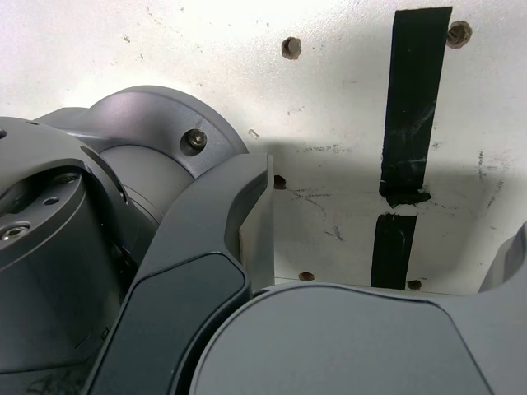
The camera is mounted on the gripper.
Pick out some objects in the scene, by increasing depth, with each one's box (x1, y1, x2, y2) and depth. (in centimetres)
- black tape strip: [379, 7, 452, 207], 11.9 cm
- black tape strip: [371, 214, 417, 290], 16.8 cm

